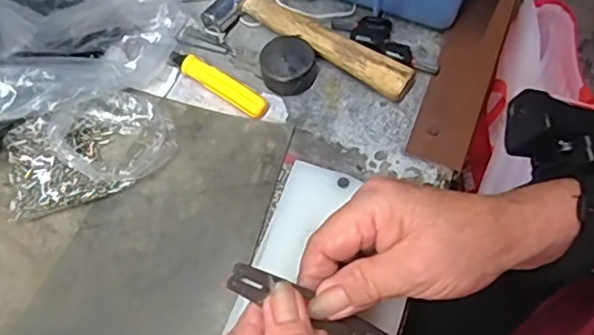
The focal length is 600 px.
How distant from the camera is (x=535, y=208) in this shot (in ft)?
0.945

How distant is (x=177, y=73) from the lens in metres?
0.434

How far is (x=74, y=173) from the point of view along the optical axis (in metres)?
0.386

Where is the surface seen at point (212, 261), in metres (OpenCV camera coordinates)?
(-0.052, 0.059, 0.371)

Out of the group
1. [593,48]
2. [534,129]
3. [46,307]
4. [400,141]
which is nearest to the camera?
[534,129]

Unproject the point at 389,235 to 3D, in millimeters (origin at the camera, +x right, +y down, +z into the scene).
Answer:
(43, 32, 276)

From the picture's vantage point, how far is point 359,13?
458mm

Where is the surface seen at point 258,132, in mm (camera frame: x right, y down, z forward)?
(-26, -24, 411)

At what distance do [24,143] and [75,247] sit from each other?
77 millimetres

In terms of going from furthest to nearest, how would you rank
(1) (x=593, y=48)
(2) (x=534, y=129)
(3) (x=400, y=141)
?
(1) (x=593, y=48) → (3) (x=400, y=141) → (2) (x=534, y=129)

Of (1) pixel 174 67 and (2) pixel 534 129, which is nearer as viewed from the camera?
(2) pixel 534 129

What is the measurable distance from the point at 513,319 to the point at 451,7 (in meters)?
0.222

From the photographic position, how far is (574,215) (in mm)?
288

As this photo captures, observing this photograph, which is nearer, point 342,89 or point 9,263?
point 9,263

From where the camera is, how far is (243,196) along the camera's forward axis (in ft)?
1.279

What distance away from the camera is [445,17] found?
42.2cm

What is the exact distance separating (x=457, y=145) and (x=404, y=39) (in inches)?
3.75

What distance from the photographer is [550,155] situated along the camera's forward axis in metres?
0.314

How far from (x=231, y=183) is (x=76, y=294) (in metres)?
0.117

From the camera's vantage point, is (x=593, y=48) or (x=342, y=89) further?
(x=593, y=48)

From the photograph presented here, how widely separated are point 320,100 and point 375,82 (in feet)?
0.134

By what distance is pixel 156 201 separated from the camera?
392 millimetres

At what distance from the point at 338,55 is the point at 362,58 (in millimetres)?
18
